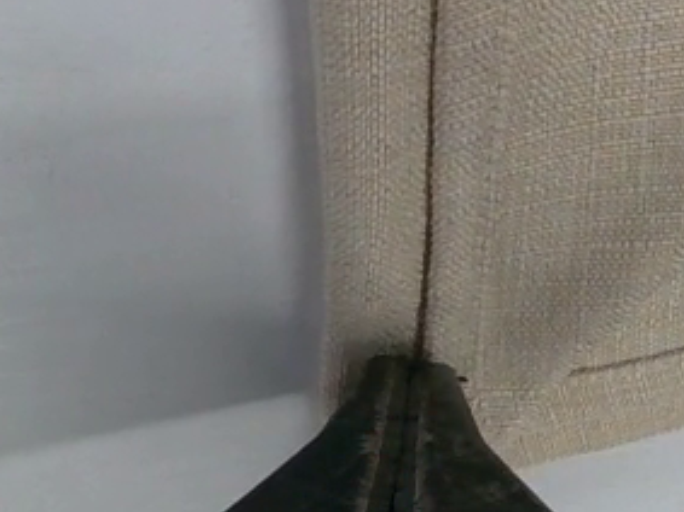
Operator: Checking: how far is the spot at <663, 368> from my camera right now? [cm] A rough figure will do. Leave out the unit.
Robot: 17
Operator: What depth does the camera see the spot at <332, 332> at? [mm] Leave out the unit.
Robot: 143
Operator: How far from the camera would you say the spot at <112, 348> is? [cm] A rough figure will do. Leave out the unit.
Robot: 14
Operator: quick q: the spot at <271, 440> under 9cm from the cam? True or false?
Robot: false
